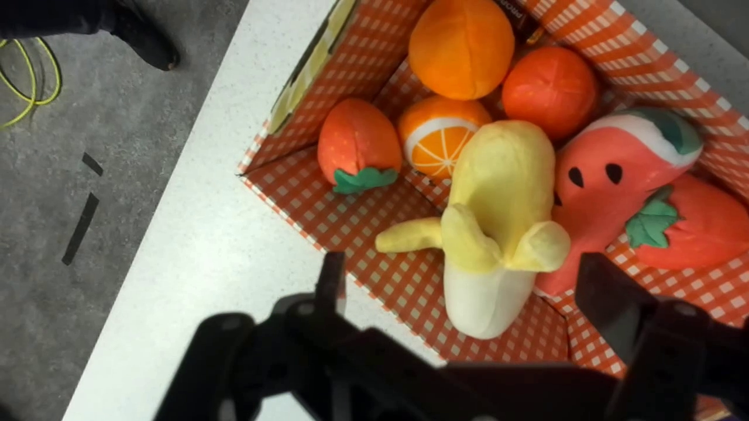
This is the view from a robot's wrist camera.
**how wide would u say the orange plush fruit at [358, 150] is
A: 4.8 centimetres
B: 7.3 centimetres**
A

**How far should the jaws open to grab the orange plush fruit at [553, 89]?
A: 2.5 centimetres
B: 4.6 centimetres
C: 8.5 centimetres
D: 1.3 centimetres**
B

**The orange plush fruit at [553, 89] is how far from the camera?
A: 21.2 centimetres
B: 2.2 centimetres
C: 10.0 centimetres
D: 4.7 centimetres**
A

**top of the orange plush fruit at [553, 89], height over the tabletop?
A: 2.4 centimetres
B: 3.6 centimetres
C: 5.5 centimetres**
C

